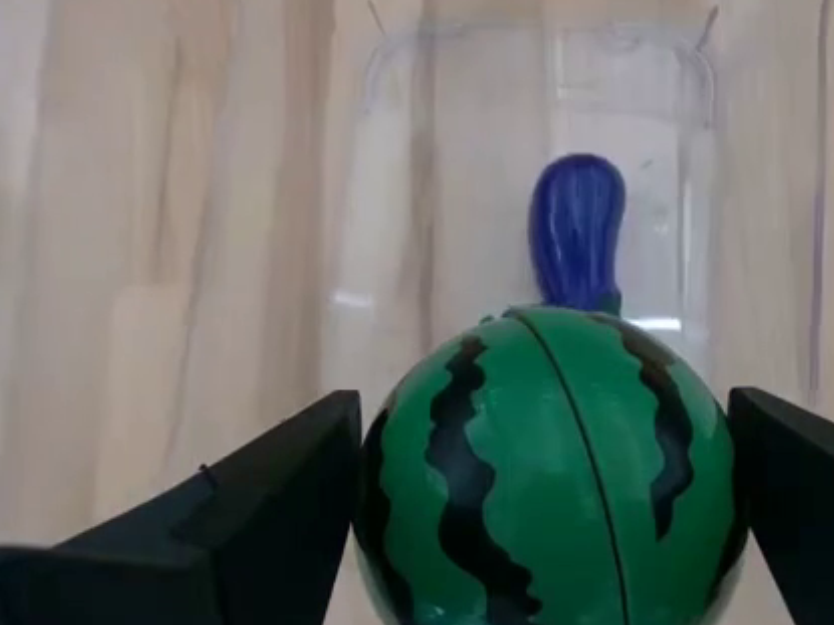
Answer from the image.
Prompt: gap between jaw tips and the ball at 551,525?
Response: Looks like 3.3 centimetres.

